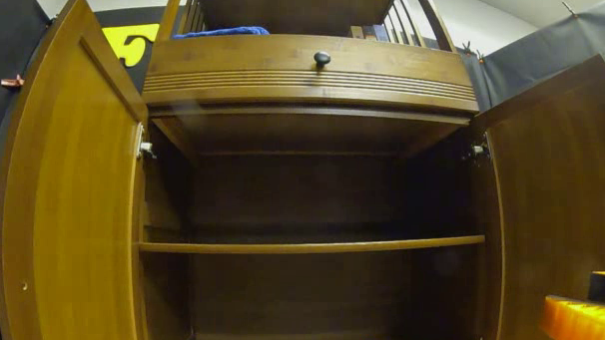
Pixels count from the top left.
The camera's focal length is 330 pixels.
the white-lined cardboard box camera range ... white-lined cardboard box not visible
point (453, 207) vs point (288, 233) farther ... point (288, 233)
the small round dark knob depth value ... 48 cm
pixel of the blue cloth ... (219, 32)
